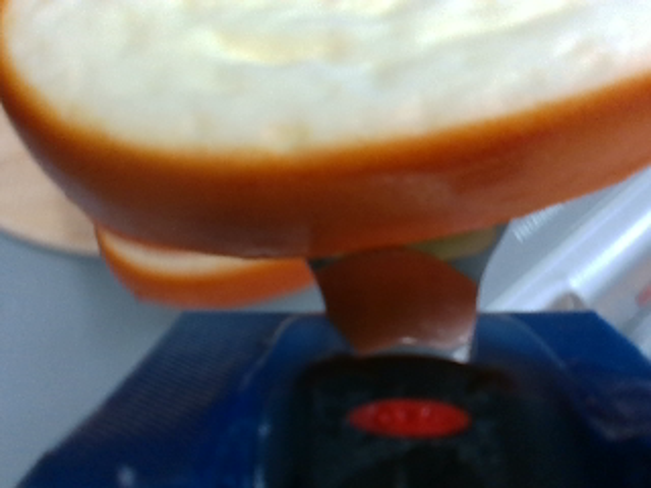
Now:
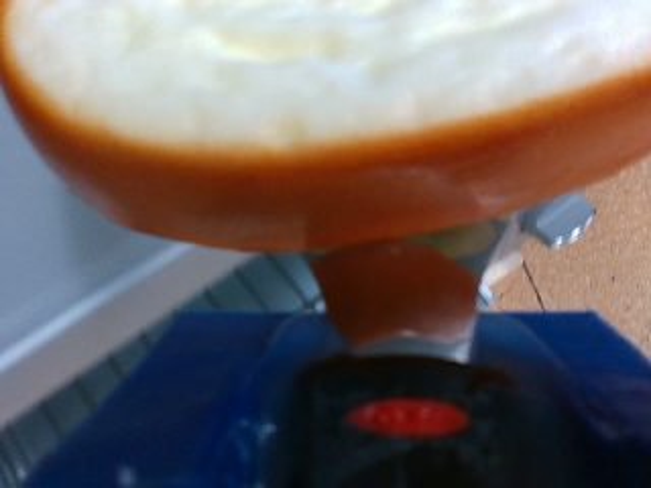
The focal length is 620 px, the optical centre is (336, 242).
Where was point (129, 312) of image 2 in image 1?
out of view
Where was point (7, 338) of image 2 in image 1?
out of view
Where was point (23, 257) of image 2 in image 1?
out of view
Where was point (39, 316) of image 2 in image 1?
out of view
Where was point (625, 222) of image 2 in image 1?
out of view
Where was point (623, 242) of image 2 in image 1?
out of view
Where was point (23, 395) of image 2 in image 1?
out of view
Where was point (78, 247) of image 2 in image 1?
out of view
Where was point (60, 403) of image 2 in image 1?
out of view
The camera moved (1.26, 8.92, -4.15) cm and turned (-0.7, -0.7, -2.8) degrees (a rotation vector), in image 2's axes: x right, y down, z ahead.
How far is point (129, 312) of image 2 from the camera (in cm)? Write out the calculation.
Same point in image 1: out of view, so can't triangulate
Estimated depth ≈ 19.4 cm
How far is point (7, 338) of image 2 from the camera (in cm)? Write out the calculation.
Same point in image 1: out of view, so can't triangulate
Estimated depth ≈ 18.5 cm
